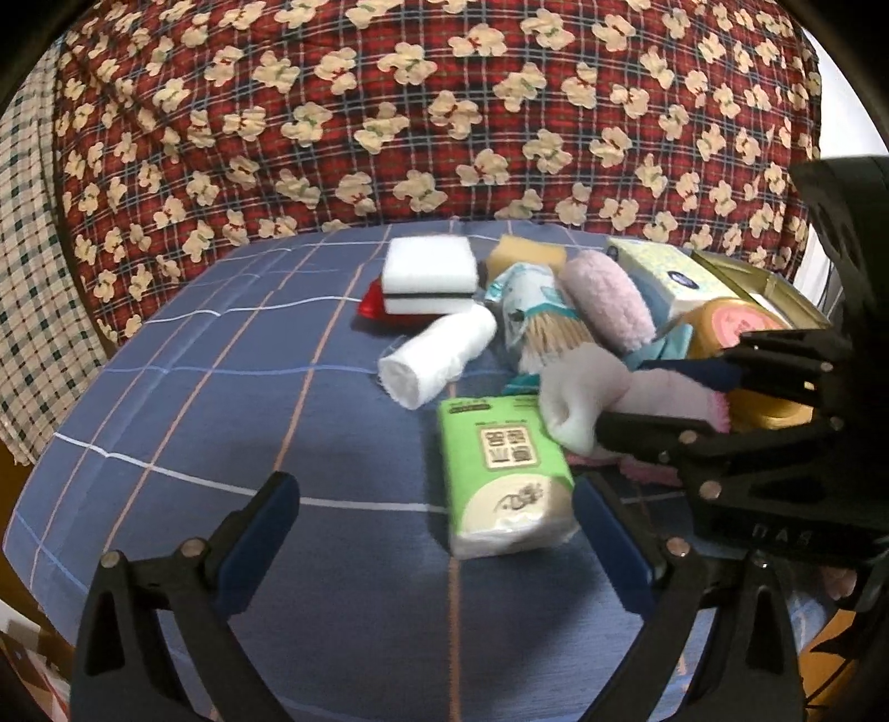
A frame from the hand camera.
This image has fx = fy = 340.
Q1. Exceeds 5 cm in width: the white gauze roll at pixel (415, 374)? Reply YES or NO.
A1. NO

Q2. Where along the depth axis is the green tissue pack, counting from the camera, in centimetres? Just the number.
A2. 11.8

Q3. Estimate the camera's range to the white gauze roll at pixel (415, 374). (Unit: centimetres) Just the number.
A3. 16.4

Q4. Estimate the real-world distance between the green tissue pack at pixel (507, 475) and the cloth at pixel (368, 141). (Unit: centimetres) Just the number.
A4. 46.4

